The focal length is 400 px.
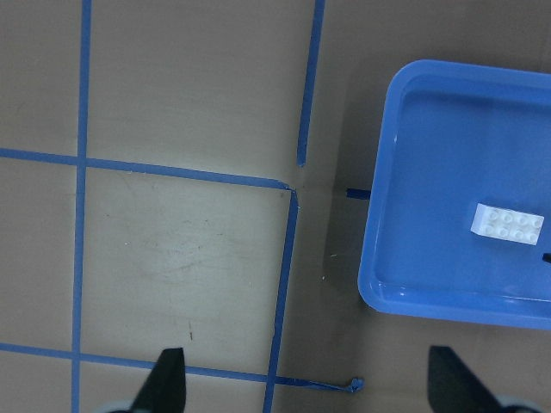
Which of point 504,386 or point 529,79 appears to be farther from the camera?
point 504,386

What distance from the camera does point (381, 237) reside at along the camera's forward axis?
0.45 m

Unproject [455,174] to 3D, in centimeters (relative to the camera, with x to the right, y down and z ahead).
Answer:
(19.4, -3.5, 43.7)

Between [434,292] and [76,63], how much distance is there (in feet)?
1.55

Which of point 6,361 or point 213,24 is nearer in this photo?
point 213,24

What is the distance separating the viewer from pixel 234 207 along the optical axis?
17.77 inches

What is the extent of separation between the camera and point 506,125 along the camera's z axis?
426mm

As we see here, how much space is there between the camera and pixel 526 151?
431 mm

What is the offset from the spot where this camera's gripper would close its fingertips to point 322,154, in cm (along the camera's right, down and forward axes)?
(3.6, -11.5, 27.8)

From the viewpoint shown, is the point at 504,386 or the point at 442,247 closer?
the point at 442,247

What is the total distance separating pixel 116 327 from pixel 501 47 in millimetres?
534

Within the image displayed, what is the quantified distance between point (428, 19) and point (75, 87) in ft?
1.25

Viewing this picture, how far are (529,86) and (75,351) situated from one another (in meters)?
0.59

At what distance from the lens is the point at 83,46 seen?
1.388 ft

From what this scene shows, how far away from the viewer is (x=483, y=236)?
45.0cm

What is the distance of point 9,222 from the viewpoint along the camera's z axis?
1.507 ft

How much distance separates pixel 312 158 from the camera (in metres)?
0.44

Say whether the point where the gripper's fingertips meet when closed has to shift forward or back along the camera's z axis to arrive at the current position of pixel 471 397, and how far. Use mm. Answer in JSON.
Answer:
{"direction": "back", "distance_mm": 47}

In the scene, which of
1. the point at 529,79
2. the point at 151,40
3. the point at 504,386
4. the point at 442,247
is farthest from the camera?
the point at 504,386

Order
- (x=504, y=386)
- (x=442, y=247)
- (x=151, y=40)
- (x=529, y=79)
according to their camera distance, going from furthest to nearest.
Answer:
1. (x=504, y=386)
2. (x=442, y=247)
3. (x=151, y=40)
4. (x=529, y=79)

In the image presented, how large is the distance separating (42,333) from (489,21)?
618 mm

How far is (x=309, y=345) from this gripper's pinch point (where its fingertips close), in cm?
33.9

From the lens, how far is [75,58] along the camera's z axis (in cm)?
42.6

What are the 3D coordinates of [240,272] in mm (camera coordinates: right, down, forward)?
(-45, 78, 465)

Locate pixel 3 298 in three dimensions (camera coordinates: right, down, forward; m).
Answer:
(-0.332, 0.112, 0.477)

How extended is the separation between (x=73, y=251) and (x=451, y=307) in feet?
1.43

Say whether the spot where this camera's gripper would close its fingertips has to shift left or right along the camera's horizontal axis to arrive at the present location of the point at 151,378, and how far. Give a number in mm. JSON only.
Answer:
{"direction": "left", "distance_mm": 51}
